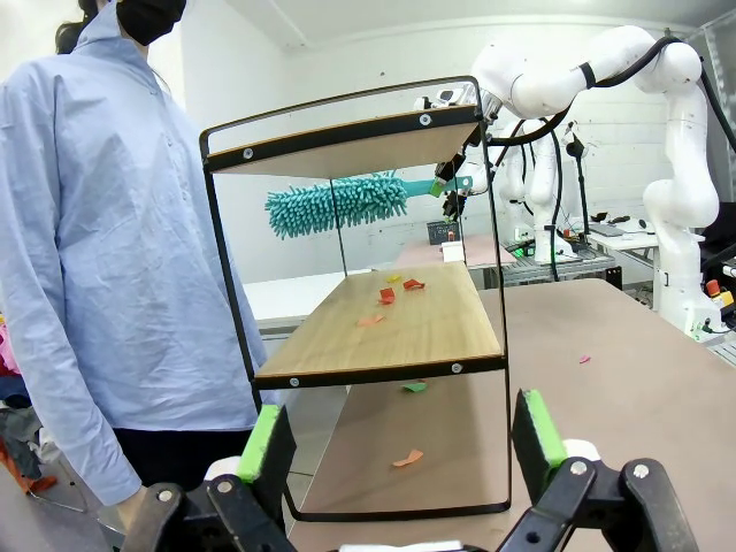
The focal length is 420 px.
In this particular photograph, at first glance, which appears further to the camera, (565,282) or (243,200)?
(243,200)

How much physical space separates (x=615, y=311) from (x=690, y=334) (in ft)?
0.859

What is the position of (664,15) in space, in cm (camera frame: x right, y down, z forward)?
(277.8, -250.1, 257.9)

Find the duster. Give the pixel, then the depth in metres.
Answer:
(336, 204), 0.785 metres

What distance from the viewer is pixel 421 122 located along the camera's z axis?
28.4cm

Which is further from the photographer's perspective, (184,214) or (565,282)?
(565,282)

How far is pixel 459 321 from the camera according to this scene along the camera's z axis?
1.282ft

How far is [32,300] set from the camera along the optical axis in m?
0.322

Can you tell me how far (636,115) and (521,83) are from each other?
3376mm

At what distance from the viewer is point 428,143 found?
1.160ft

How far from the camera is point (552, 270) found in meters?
1.766

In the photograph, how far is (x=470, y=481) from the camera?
38.3cm

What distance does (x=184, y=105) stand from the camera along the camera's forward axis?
178.0 centimetres

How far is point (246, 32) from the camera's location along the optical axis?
247.0cm

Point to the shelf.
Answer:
(391, 316)

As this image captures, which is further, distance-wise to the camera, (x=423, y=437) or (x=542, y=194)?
(x=542, y=194)

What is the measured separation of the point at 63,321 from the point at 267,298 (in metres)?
1.023

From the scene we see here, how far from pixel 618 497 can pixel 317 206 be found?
74.3 cm

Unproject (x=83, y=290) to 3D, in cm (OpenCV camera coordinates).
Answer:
(-31.9, 0.9, 39.0)
